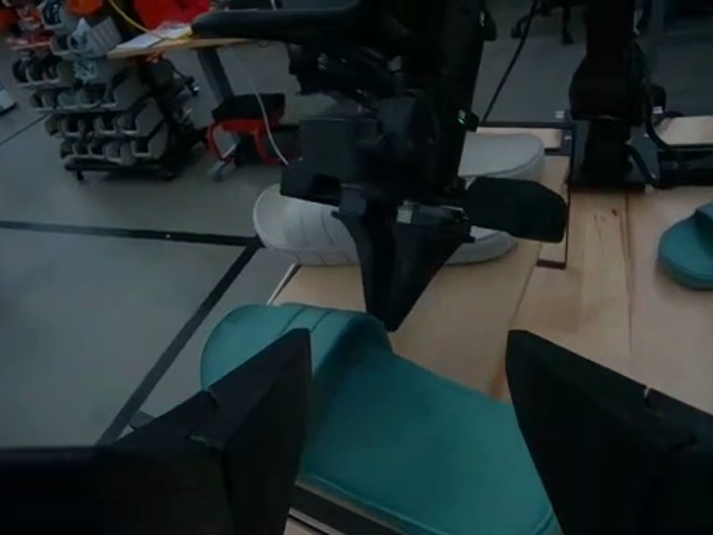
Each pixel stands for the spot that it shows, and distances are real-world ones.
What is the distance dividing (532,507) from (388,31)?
25.0cm

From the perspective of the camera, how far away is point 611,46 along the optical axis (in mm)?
545

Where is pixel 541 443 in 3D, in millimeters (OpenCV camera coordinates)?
(34, 33, 88)

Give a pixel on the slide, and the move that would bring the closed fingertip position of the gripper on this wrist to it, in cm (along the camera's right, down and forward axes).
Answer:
[392, 431], offset (1.0, 7.8, 17.6)

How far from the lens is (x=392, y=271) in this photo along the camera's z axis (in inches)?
12.48

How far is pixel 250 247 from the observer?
2.25 m

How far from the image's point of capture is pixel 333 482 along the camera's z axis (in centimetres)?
27.4

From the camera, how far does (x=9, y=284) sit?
2.49 m

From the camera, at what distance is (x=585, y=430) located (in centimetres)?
7.3

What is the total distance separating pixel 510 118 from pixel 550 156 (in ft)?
7.58

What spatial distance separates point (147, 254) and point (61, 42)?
1222 mm

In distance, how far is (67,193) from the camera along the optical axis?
10.404ft

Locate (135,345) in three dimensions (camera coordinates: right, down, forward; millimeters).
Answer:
(-882, 313, 1931)

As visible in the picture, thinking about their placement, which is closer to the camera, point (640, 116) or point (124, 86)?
point (640, 116)

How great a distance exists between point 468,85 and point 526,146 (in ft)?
0.61

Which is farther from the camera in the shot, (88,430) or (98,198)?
(98,198)

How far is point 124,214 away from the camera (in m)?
2.79

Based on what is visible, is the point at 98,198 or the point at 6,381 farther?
the point at 98,198
